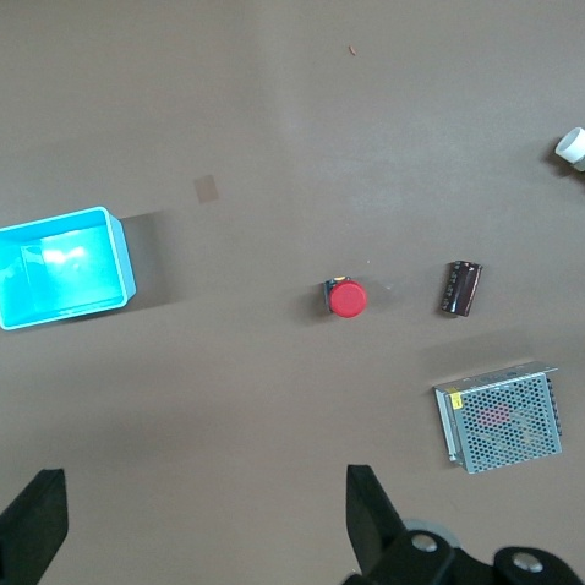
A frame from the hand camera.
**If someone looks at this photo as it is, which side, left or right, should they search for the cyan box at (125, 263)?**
left

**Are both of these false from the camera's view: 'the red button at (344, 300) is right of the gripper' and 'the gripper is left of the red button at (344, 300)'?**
no

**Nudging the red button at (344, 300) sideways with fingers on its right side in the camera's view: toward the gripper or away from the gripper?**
toward the gripper

